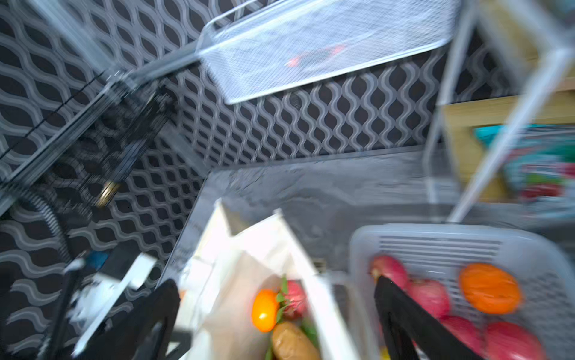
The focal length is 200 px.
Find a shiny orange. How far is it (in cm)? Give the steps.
Location: (490, 288)
Endpoints: (478, 309), (501, 269)
Apparent span = √((501 - 478)² + (309 - 269)²) = 46 px
True span ≈ 6.7 cm
Depth = focal length × true span / apparent span = 200 × 6.7 / 46 = 29.1 cm
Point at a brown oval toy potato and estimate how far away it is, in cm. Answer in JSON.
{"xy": [292, 346], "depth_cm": 31.2}
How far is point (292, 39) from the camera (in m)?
0.318
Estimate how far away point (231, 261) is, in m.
0.310
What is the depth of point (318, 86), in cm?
51.8
